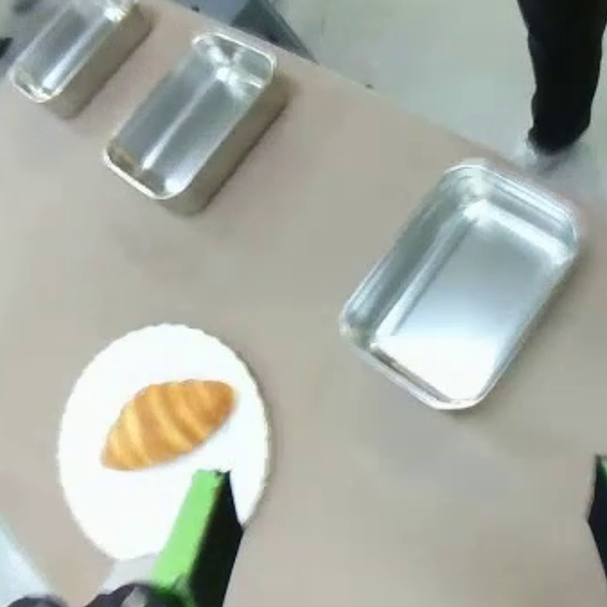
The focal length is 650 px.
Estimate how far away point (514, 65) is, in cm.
170.8
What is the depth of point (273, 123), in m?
0.65
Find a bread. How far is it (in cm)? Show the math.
Location: (171, 421)
Edges: (159, 382), (175, 458)
Size in the image = √((175 − 159)² + (458 − 382)²) = 78 px
True size ≈ 6.6 cm
Depth = focal length × true size / size in the image = 650 × 6.6 / 78 = 55.0 cm
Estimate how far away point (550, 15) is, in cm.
101.1
